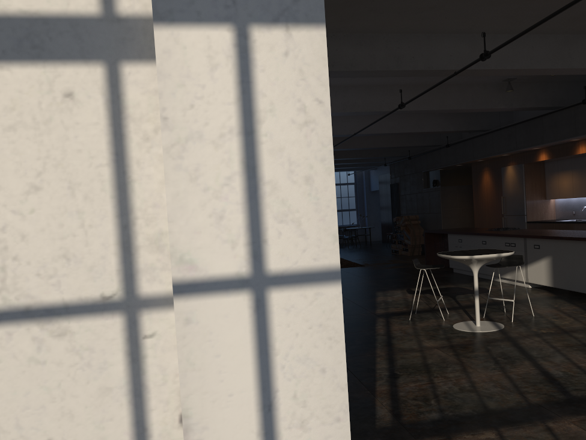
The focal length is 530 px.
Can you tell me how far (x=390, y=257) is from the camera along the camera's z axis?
55.3 feet

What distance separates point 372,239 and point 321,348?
2557cm

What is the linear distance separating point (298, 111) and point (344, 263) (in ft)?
48.4

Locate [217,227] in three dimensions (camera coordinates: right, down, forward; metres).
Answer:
(-0.18, 0.02, 1.26)

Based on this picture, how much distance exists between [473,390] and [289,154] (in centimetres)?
377

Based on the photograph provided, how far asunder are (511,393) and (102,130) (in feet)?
13.1

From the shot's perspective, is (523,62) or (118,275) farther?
(523,62)

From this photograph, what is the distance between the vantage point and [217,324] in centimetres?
126

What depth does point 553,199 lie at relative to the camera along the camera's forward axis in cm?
1280

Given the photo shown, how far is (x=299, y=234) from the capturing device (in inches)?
50.8

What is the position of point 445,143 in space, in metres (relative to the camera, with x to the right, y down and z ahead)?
(4.83, -2.41, 16.75)

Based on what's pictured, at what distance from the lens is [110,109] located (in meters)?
1.35

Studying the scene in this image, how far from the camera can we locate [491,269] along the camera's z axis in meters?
10.5

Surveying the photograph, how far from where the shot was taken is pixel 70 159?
52.6 inches

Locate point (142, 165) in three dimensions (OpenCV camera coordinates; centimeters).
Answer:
(-38, -14, 136)

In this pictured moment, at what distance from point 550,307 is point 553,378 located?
3.30 metres

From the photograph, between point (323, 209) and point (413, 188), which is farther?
point (413, 188)

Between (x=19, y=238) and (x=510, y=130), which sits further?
(x=510, y=130)

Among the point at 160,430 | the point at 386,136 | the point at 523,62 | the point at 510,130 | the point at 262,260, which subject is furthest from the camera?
the point at 386,136

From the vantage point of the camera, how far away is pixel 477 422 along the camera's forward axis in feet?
12.2

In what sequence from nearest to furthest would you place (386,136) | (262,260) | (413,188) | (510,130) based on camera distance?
(262,260)
(510,130)
(386,136)
(413,188)

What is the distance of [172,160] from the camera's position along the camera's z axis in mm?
1242

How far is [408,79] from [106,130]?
9.36 meters
